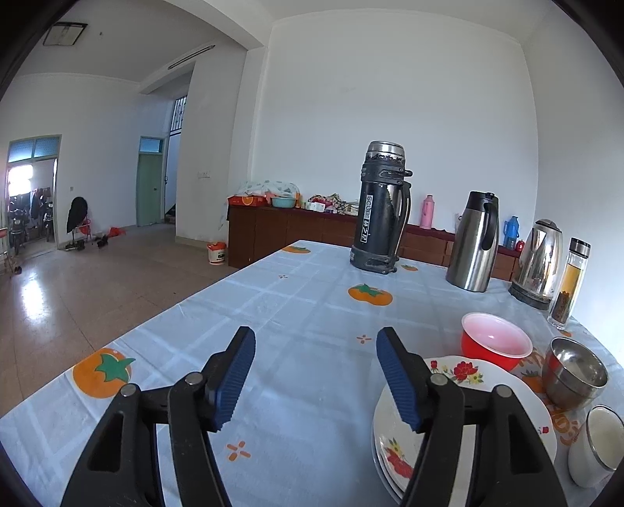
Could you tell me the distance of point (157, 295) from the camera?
6.330 feet

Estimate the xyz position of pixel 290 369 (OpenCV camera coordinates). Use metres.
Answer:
(-0.026, 0.108, 0.240)

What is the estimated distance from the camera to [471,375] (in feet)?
0.61

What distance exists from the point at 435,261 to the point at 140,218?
19.870 feet

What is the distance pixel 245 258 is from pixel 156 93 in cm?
514.7

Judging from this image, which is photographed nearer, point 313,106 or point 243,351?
point 243,351

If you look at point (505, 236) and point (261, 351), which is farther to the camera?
point (505, 236)

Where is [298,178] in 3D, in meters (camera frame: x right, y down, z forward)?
(-0.199, -1.085, 2.750)

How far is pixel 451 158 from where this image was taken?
6.837ft

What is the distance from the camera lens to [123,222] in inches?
162.20

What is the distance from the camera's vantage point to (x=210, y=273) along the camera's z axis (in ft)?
8.50

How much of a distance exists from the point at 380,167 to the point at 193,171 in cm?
362.7

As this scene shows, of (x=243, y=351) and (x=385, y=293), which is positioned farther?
(x=385, y=293)

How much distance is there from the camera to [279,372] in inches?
9.25

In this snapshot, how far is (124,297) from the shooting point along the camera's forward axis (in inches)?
69.42

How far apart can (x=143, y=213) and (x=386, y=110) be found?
560.6 cm

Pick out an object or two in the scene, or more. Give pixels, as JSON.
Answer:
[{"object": "red bowl", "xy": [493, 343]}, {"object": "steel bowl", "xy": [573, 374]}, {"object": "white enamel bowl", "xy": [601, 441]}]

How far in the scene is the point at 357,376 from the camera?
0.24 meters
